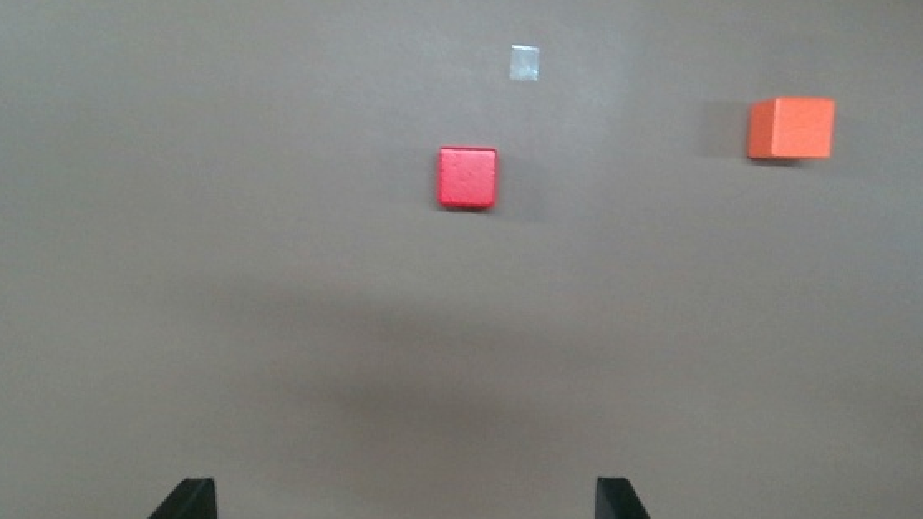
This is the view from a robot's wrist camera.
The red block near x=466, y=168 lies ahead of the gripper tips, along the gripper axis, by 389 mm.
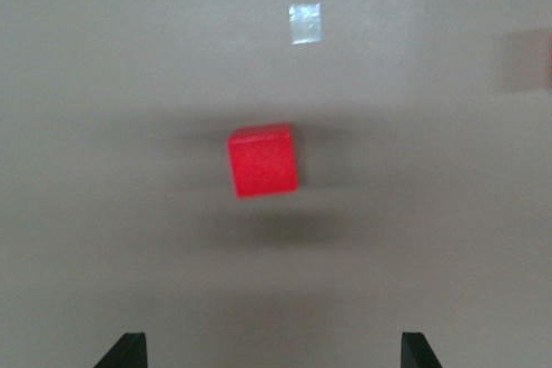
The red block near x=262, y=162 lies ahead of the gripper tips, along the gripper axis, by 173 mm.
